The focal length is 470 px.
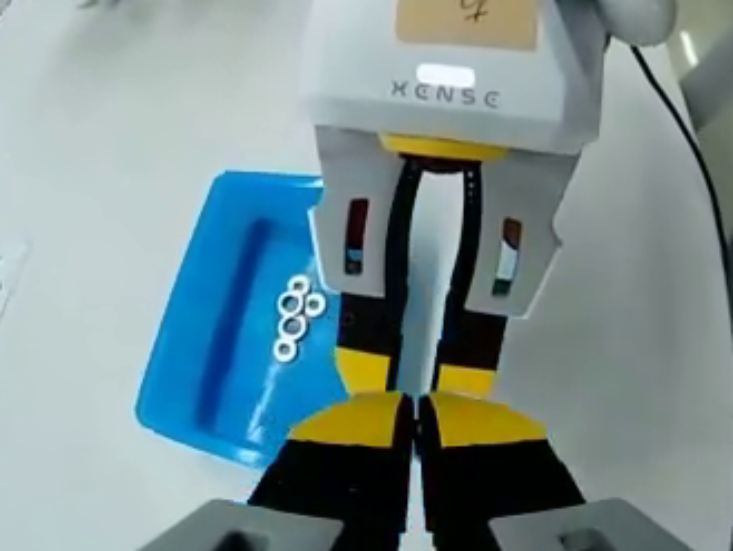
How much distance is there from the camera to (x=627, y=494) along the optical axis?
0.717ft

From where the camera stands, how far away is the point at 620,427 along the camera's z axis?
23.6 centimetres

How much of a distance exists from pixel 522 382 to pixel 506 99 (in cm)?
21.6

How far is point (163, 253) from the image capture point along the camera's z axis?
337mm

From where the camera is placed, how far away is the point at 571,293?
27.5 cm

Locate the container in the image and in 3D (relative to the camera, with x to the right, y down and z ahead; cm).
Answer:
[214,335], at (-9.8, 4.2, 29.4)

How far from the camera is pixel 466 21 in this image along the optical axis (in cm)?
7.3

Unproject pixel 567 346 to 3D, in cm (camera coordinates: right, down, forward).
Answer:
(11.7, 4.6, 26.2)

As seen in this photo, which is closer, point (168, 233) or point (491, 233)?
point (491, 233)

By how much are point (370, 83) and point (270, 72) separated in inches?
14.50

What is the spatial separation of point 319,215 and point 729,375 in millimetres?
267

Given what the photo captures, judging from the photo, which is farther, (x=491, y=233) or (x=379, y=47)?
(x=491, y=233)

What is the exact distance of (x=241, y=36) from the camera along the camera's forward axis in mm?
438

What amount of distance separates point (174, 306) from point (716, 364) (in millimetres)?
329

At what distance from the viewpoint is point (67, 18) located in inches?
21.92

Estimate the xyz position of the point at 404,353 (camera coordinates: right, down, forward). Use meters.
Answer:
(0.022, 0.047, 0.279)

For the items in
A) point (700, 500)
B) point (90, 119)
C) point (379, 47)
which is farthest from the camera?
point (90, 119)

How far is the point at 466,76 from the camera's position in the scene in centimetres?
7.6
